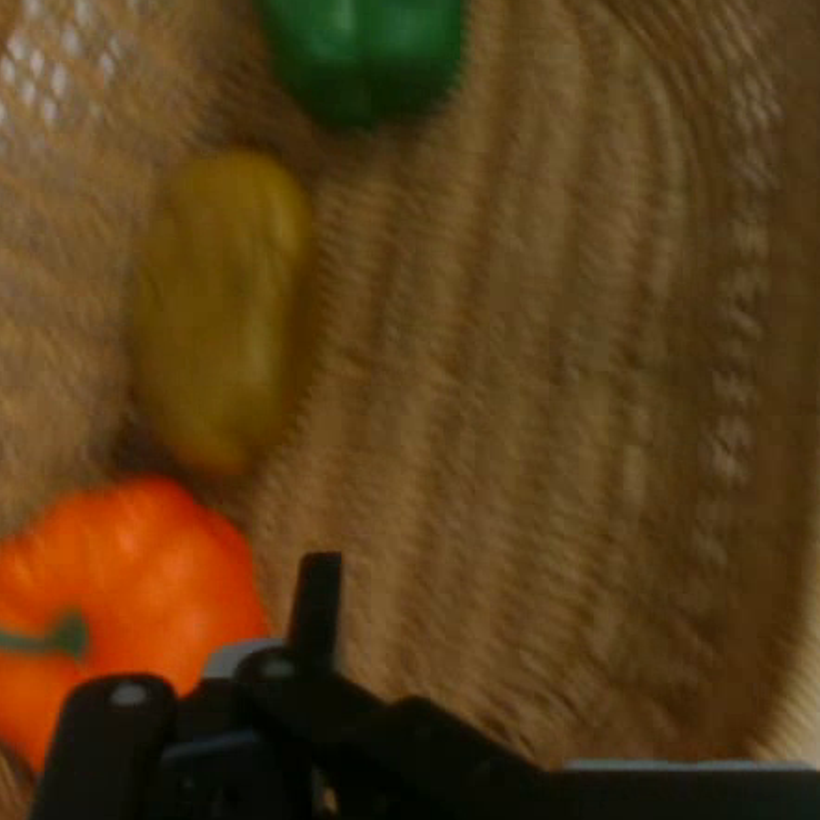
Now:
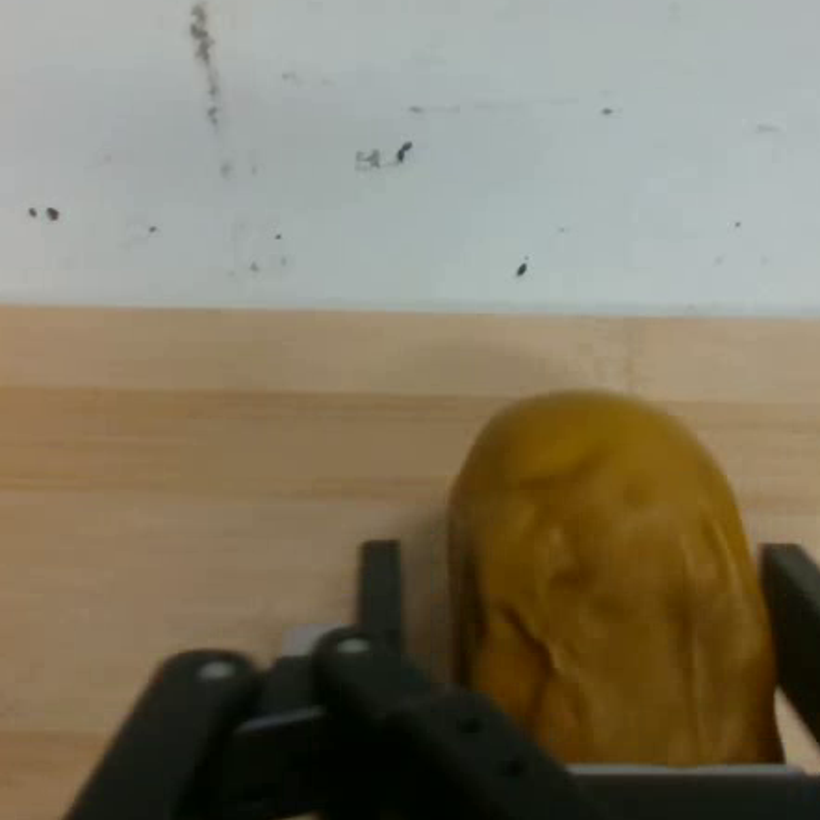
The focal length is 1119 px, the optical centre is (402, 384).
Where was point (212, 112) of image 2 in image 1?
out of view
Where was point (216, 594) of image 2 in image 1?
out of view
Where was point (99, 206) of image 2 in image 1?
out of view
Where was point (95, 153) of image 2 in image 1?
out of view
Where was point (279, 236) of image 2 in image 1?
out of view
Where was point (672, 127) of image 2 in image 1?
out of view
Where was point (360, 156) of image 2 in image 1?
out of view
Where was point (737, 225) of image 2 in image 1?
out of view
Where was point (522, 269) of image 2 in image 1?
out of view
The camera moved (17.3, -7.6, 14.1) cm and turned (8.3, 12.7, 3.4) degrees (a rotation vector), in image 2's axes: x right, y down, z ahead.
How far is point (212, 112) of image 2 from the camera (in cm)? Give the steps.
Match in image 1: out of view, so can't triangulate
Estimated depth ≈ 27.1 cm
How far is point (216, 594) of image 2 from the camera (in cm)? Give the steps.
Match in image 1: out of view, so can't triangulate
Estimated depth ≈ 22.5 cm
